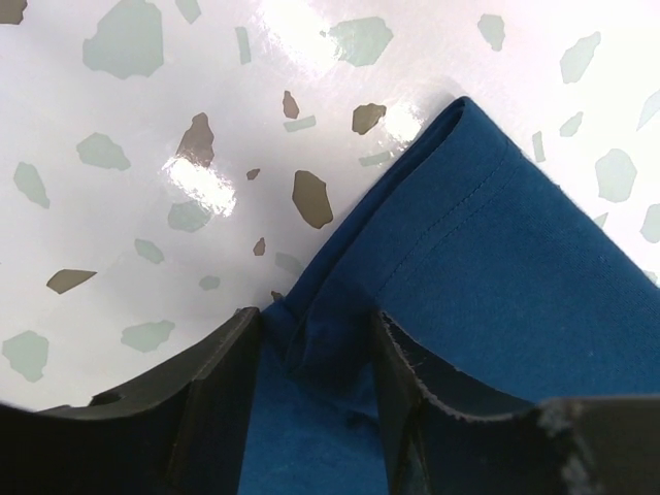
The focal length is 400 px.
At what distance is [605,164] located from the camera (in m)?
0.142

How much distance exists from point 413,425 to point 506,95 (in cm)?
11.1

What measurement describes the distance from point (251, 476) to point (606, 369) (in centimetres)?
15.4

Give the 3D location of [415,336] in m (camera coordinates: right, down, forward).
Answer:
(0.030, 0.033, 0.154)

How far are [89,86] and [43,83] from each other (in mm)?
14

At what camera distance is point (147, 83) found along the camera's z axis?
12.7cm

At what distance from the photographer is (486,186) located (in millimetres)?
136

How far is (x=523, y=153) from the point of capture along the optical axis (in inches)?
5.48

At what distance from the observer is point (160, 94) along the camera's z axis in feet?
0.419

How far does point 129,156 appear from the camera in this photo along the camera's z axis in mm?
133

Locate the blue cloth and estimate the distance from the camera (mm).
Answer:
(516,259), 145 mm

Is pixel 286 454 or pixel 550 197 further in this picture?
pixel 286 454

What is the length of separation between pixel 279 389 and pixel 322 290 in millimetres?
44

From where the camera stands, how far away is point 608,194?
145 mm

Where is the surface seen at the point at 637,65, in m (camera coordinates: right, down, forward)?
(0.100, -0.062, 0.132)

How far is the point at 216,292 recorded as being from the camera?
0.491ft
